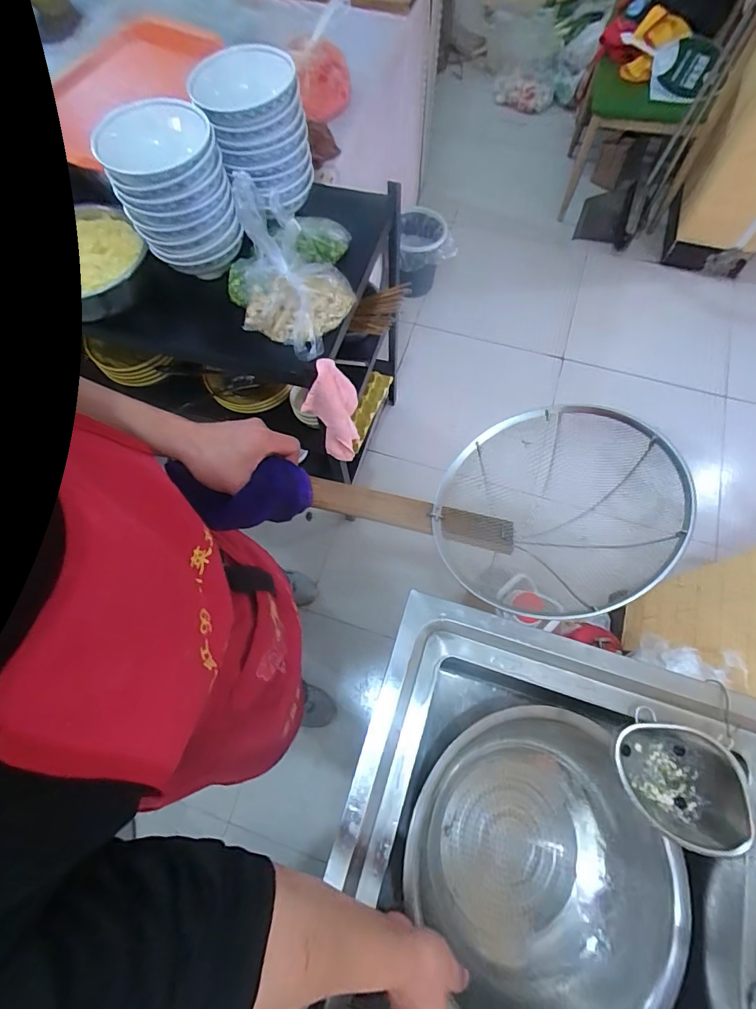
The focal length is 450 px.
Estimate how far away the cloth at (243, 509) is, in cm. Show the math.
Opposite edges: (176, 487), (310, 481)
Real size ≈ 14.5 cm
Size in the image = √((310 - 176)² + (487 - 481)²) = 134 px
Depth = focal length × real size / size in the image = 450 × 14.5 / 134 = 48.7 cm
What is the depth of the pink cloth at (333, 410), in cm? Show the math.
Opposite edges: (330, 359), (333, 457)
Real size ≈ 19.5 cm
Size in the image = √((333 - 330)² + (457 - 359)²) = 98 px
Depth = focal length × real size / size in the image = 450 × 19.5 / 98 = 89.5 cm
